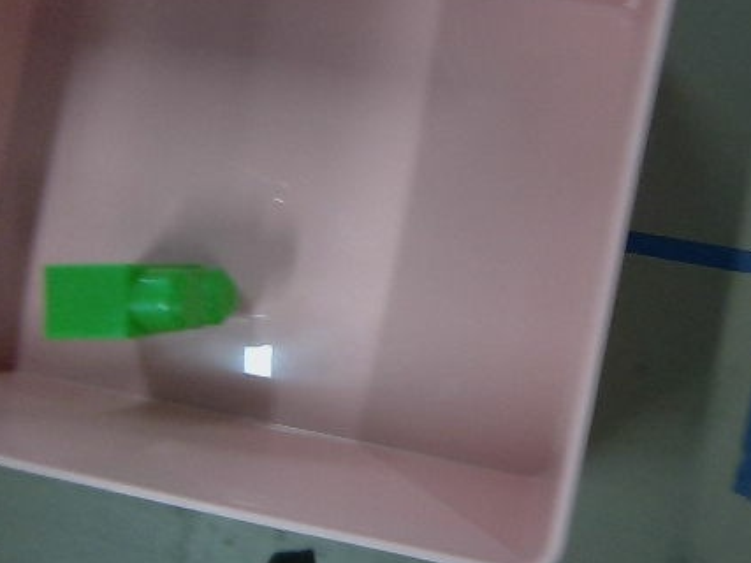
the green block how wide -> 29 millimetres
Length of the green block? -> 81 millimetres
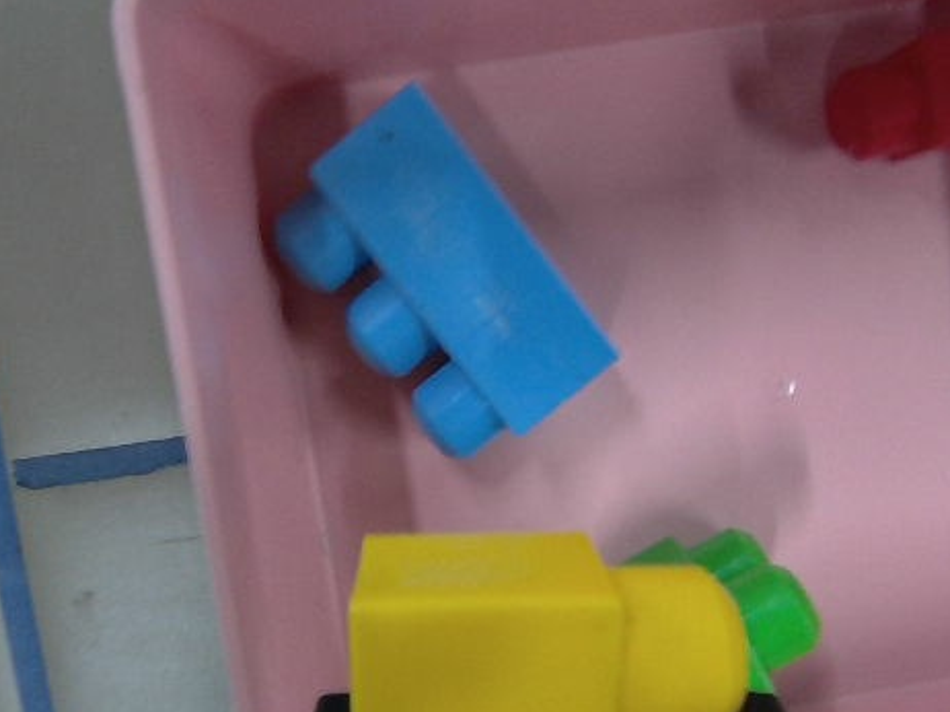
the blue block located at (402, 202) how wide -> 58 millimetres
Length of the blue block located at (402, 202)? -> 95 millimetres
